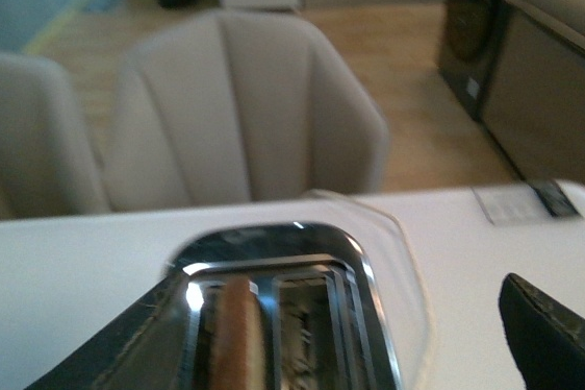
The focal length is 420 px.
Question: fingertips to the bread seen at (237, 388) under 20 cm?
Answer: Yes

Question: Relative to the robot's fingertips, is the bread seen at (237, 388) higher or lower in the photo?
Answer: Lower

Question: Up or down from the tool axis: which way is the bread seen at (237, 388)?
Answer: Down

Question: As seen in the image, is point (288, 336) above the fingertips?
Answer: No

